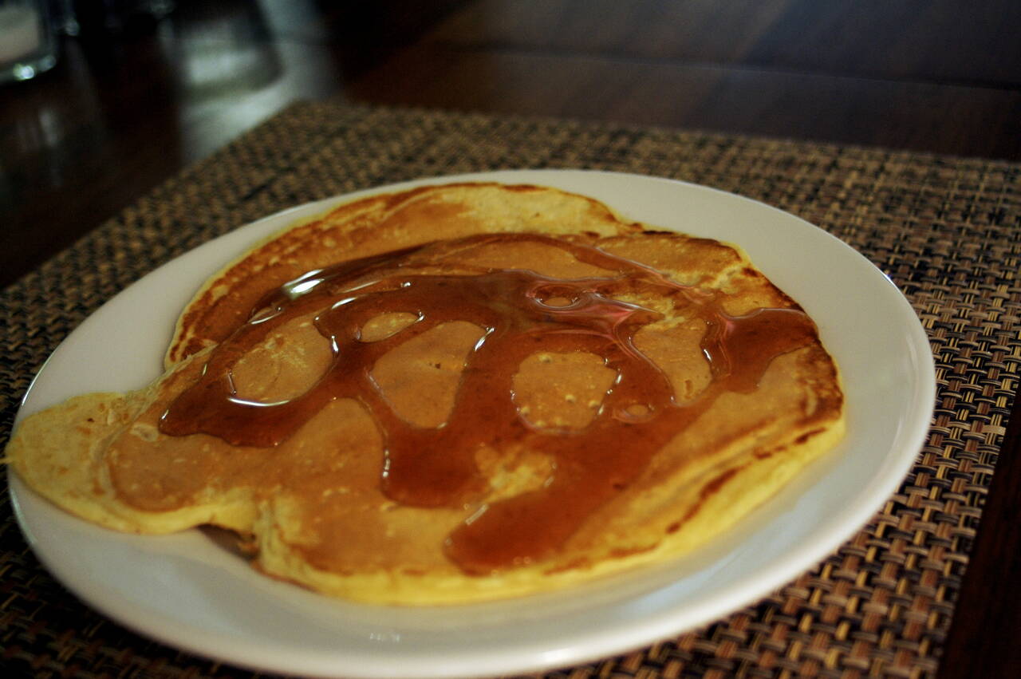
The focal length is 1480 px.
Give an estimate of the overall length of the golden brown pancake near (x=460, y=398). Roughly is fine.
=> 0.22 m
